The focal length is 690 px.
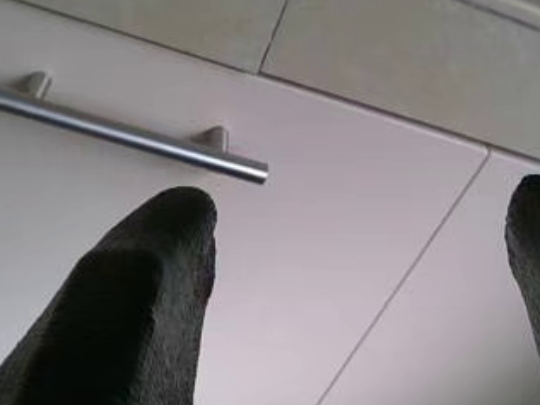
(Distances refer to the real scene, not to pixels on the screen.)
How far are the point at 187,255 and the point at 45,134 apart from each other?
31.1cm

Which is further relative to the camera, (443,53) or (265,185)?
(265,185)

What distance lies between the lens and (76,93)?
35.6 cm

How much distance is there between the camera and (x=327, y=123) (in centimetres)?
37.0

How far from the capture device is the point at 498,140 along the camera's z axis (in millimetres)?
379

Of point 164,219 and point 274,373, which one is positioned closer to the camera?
point 164,219

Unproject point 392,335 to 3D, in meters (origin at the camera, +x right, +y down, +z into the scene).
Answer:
(0.087, 0.094, 0.494)

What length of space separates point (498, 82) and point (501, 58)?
0.014m

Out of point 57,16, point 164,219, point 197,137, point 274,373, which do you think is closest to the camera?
point 164,219

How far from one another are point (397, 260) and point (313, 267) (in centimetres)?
5.4

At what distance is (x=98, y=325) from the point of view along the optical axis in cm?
6.6

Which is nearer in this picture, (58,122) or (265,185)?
(58,122)

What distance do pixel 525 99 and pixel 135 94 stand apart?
0.678ft

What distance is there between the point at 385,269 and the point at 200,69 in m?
0.187

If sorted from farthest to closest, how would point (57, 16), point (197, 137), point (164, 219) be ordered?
point (197, 137) → point (57, 16) → point (164, 219)

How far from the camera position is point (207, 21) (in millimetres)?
325

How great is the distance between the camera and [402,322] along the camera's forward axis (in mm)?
484

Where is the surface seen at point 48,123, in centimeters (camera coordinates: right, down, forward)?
(-10.6, -3.8, 33.4)

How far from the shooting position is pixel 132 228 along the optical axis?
8.3 centimetres

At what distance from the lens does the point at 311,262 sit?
44.3cm

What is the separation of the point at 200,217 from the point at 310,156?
0.966ft

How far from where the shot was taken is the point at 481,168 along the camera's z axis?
394mm

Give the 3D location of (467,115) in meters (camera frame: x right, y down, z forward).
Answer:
(0.107, -0.048, 0.367)
